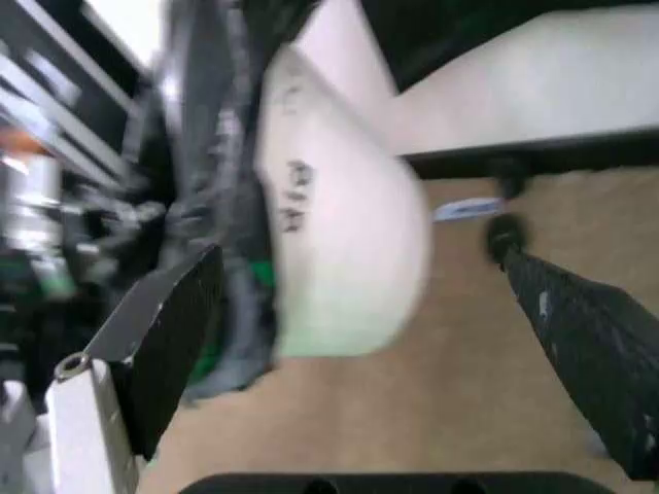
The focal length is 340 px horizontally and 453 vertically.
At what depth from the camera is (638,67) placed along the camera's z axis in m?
0.360

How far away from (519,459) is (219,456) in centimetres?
53.7

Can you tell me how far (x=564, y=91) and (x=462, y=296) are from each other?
23.8 centimetres

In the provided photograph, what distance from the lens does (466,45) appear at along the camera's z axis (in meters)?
0.390

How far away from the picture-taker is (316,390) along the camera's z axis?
59.0 centimetres

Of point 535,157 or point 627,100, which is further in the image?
point 535,157

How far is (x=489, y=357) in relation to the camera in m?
0.441

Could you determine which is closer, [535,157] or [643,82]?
[643,82]

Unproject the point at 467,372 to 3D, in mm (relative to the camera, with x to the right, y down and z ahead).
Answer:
(194, 125, 449)

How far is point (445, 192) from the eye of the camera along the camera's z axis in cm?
60.7

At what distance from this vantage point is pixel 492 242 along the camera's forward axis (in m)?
0.509

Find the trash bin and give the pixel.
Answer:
(341, 237)

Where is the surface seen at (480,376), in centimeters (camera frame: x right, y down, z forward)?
(20.5, 12.6, 43.8)

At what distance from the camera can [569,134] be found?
0.449 metres

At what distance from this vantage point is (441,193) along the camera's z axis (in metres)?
0.611

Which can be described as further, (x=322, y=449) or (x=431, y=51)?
(x=322, y=449)

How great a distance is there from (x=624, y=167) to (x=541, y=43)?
0.183m

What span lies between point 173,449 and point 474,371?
67.0 cm
